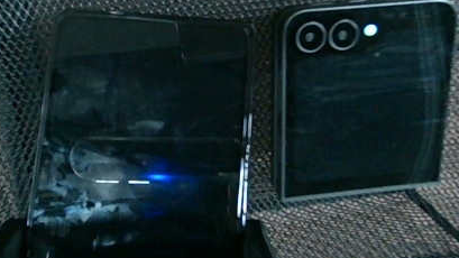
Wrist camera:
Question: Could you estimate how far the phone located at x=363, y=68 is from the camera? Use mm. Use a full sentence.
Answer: Along the camera's viewing axis, the phone located at x=363, y=68 is 170 mm out.

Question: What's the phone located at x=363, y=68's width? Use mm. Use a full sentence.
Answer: The phone located at x=363, y=68 has a width of 72 mm.

